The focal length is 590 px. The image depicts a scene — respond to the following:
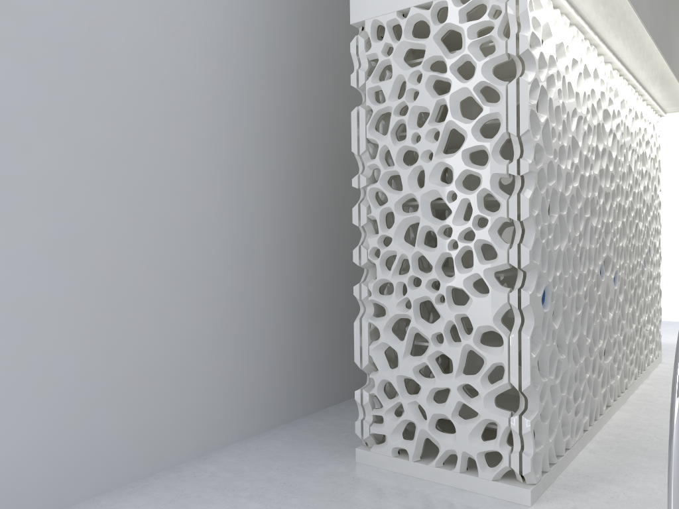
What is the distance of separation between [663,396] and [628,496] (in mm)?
2686

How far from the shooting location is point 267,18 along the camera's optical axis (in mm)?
4932

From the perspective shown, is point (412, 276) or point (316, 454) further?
point (316, 454)

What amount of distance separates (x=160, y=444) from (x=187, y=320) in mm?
870

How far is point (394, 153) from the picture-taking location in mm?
3956

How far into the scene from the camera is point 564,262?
406cm

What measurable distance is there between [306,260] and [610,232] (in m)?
2.70

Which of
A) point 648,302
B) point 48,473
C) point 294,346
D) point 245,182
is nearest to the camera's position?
point 48,473

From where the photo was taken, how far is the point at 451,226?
3718 mm

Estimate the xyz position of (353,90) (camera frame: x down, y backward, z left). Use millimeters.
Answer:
(-1659, -5943, -144)

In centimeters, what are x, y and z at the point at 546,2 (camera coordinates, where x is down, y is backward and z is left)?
(-158, -368, -129)

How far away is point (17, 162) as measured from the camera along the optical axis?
330 centimetres

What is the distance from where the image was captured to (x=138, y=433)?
3.94 meters

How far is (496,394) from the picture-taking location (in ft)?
11.9

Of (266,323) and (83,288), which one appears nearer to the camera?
(83,288)

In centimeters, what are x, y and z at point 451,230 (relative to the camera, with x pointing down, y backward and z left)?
(-19, -473, -90)

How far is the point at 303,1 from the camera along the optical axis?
531 cm

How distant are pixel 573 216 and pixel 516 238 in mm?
901

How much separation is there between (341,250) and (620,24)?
9.86ft

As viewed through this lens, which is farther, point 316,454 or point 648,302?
point 648,302

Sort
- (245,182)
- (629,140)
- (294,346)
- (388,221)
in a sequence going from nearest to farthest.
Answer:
(388,221)
(245,182)
(294,346)
(629,140)

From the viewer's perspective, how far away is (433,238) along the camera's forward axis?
4.92 meters

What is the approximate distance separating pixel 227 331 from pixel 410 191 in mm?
1817
